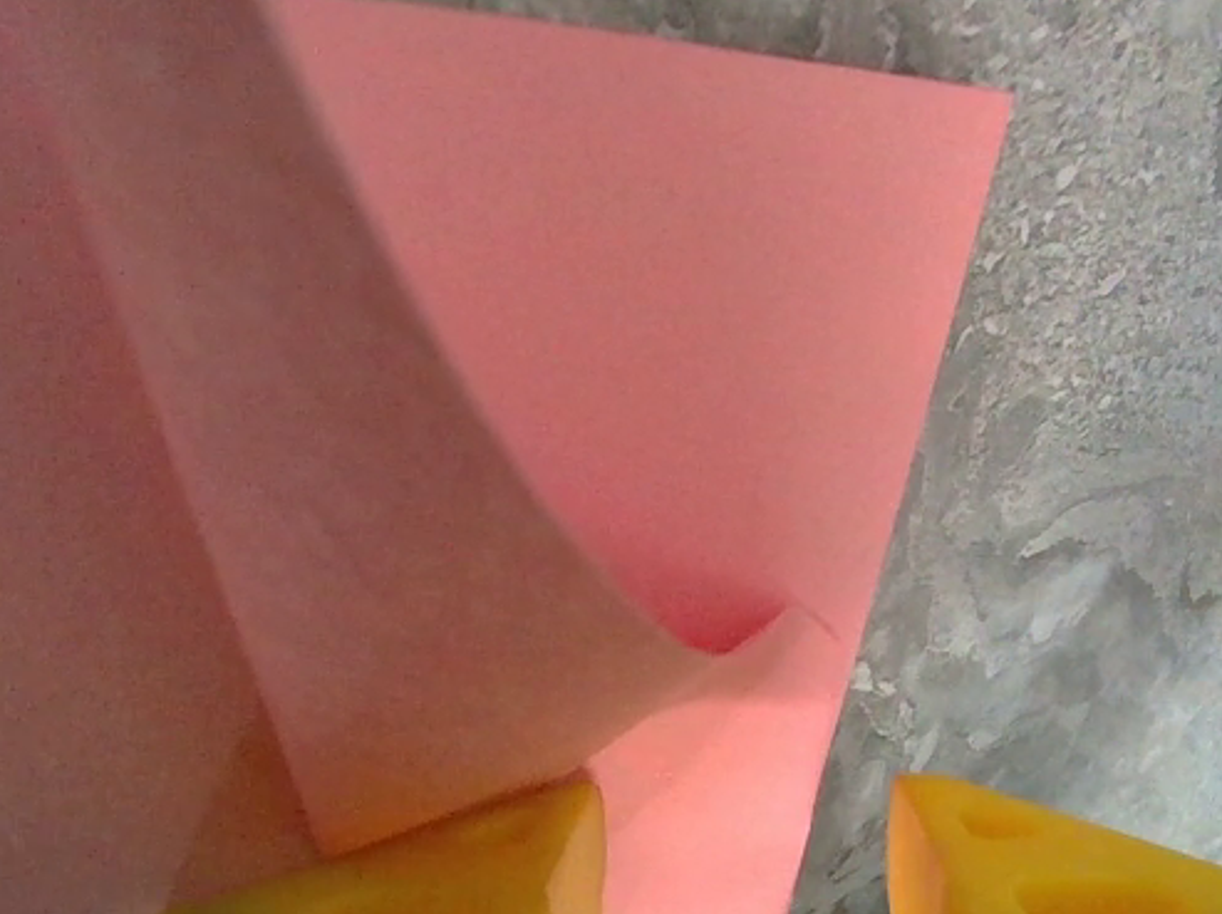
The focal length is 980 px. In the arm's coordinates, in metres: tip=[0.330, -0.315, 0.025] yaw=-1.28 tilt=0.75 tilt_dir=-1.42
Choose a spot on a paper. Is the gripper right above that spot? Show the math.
Paper: at (640, 291)
Where the gripper would land: (669, 770)
Error right in the image ≈ -0.001 m
Error up in the image ≈ 0.052 m
Image right, in the arm's axes = (cos(yaw), sin(yaw)) = (cos(-1.28), sin(-1.28)) = (0.287, -0.958)
Image up, in the arm's axes = (-sin(yaw), cos(yaw)) = (0.958, 0.287)
Move = error right * image right + error up * image up = -0.001 * (0.287, -0.958) + 0.052 * (0.958, 0.287) = (0.050, 0.016) m
Target = tip + move = (0.330, -0.315) + (0.050, 0.016) = (0.380, -0.299) m
Distance to move = sqrt(0.050^2 + 0.016^2) = 0.052 m
Lined up (within 0.02 m)? 0.052 >= 0.02, so no
